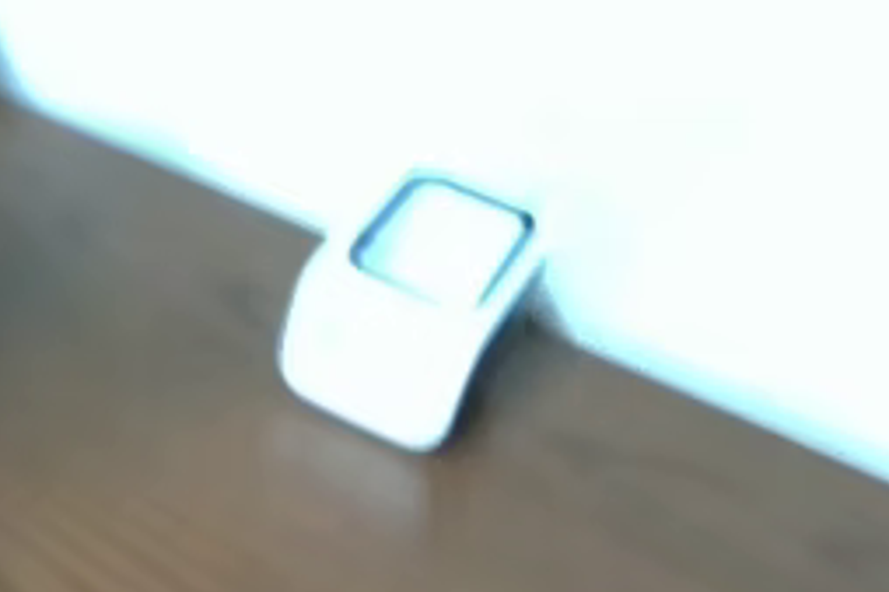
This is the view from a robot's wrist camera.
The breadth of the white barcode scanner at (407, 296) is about 0.09 m.
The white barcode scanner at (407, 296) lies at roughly 0.51 m from the camera.
